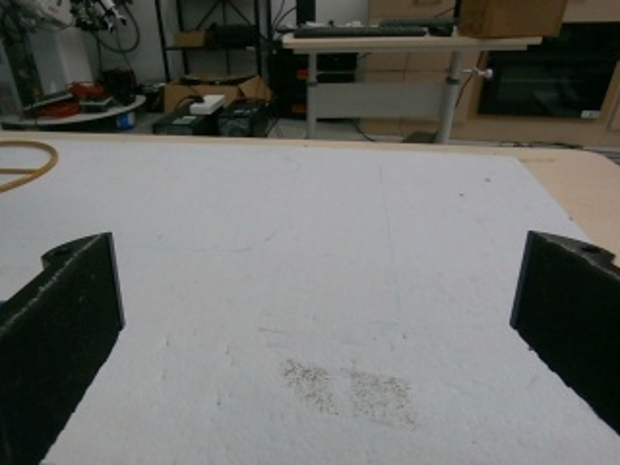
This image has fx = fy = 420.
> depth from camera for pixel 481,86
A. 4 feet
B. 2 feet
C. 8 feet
C. 8 feet
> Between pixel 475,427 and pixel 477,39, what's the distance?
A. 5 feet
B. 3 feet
A. 5 feet
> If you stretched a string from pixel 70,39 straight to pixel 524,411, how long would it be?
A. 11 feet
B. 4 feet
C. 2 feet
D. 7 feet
A. 11 feet
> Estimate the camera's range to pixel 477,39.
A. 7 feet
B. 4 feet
B. 4 feet
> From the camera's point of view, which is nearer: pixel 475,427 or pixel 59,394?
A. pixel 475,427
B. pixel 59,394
B. pixel 59,394
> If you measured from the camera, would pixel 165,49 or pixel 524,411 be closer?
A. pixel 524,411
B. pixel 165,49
A. pixel 524,411
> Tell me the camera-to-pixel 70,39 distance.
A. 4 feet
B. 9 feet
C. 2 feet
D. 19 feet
B. 9 feet
